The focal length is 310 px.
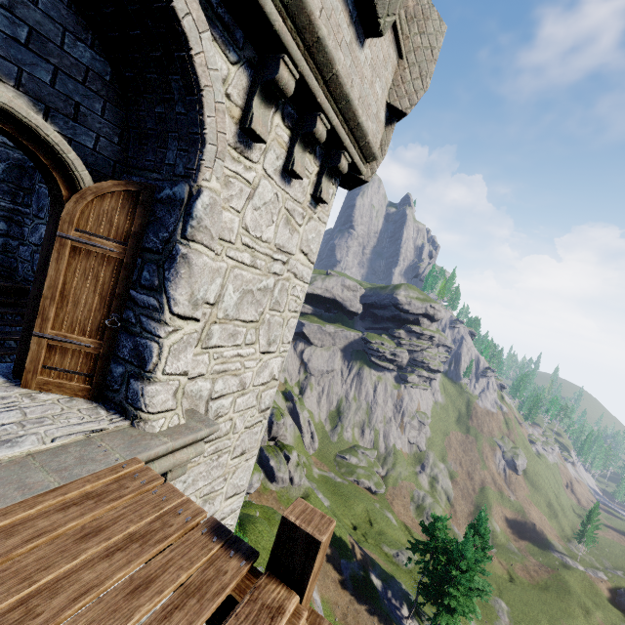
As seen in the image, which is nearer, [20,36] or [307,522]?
[307,522]

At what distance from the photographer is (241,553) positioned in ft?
7.80

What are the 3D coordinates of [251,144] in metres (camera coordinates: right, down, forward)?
(-0.76, -2.09, 3.87)

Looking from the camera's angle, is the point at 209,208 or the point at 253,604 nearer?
the point at 253,604

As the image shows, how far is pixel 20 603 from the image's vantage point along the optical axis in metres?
1.69

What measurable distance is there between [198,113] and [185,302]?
6.31ft

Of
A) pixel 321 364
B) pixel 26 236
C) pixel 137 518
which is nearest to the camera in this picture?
pixel 137 518

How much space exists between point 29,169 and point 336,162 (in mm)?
8143

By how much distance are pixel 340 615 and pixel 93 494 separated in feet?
133

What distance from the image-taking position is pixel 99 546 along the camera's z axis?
211cm

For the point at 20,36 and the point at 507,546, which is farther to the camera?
the point at 507,546

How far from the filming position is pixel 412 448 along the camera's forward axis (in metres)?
78.0

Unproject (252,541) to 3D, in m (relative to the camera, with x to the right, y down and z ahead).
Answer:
(-4.41, 16.83, 22.97)

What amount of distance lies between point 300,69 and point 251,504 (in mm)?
33248

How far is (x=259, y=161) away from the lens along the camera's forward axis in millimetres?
4078

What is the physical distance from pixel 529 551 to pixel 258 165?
306 ft

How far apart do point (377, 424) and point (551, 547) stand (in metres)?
44.5

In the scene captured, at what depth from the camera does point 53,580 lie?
72.2 inches

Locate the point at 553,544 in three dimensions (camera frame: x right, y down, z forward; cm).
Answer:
(5363, 5167, 6962)

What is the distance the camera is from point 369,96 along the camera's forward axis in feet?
16.9

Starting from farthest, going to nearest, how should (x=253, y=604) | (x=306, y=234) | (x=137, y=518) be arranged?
(x=306, y=234)
(x=137, y=518)
(x=253, y=604)

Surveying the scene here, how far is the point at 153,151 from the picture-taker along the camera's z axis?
359 cm

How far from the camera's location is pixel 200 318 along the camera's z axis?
13.1 ft
